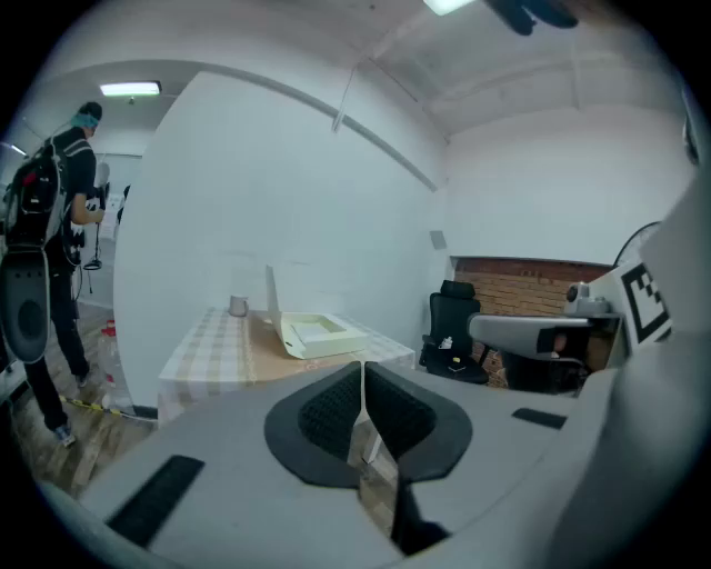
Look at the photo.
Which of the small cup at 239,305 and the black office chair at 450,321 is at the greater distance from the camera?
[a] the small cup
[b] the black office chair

b

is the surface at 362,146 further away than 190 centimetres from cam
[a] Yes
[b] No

b

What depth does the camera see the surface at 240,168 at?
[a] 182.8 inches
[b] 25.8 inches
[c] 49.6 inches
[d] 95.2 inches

b

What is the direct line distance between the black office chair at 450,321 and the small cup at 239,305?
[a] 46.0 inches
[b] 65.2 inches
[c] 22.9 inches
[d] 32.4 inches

b

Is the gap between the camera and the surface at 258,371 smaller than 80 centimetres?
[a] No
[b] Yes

b

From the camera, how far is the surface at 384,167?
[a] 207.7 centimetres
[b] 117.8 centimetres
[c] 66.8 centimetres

b

